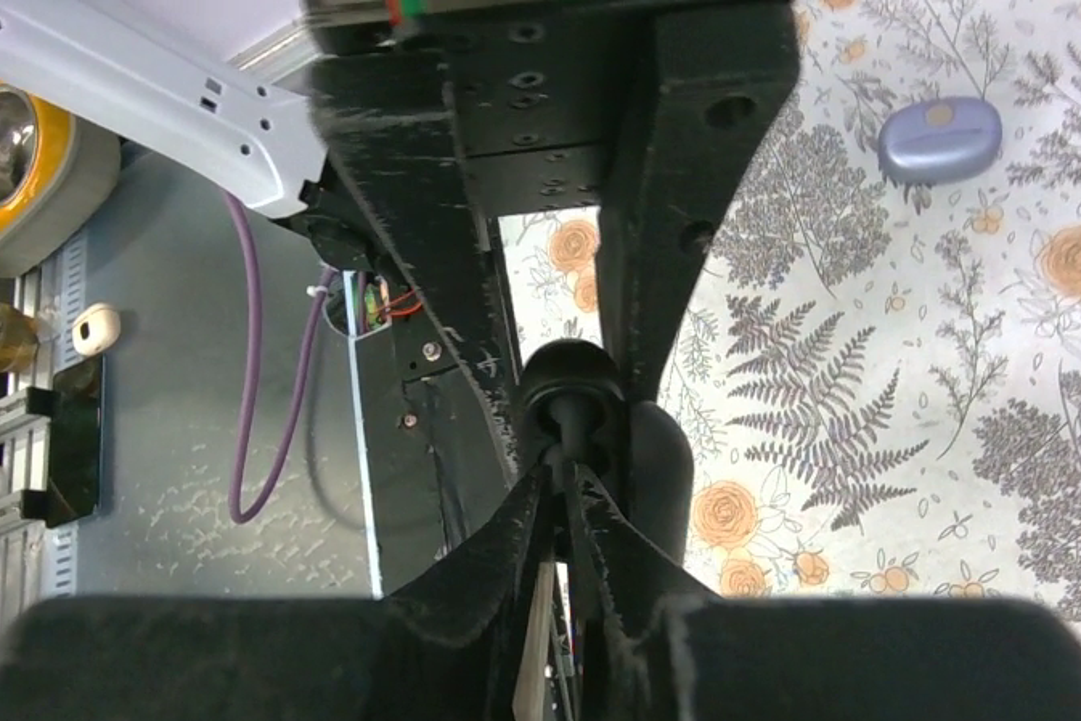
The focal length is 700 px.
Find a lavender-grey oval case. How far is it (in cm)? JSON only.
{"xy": [940, 135], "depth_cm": 39.0}
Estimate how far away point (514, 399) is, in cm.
16.0
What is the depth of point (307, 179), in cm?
40.0
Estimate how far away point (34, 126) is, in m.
0.714
